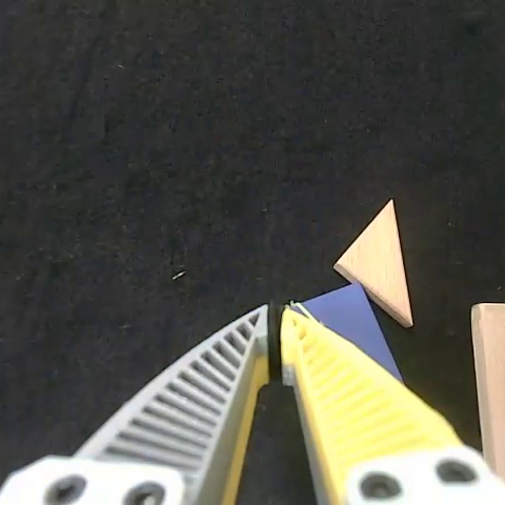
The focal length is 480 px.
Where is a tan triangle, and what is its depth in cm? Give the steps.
Location: (371, 262)
Edges: (339, 273), (402, 263)
Apparent span = √((402 − 339)² + (273 − 263)²) = 64 px
Real span ≈ 2.4 cm
Distance = focal length × real span ÷ apparent span = 480 × 2.4 ÷ 64 = 18.0 cm
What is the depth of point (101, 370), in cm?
15.7
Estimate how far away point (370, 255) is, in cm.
17.5
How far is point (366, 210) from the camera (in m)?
0.19
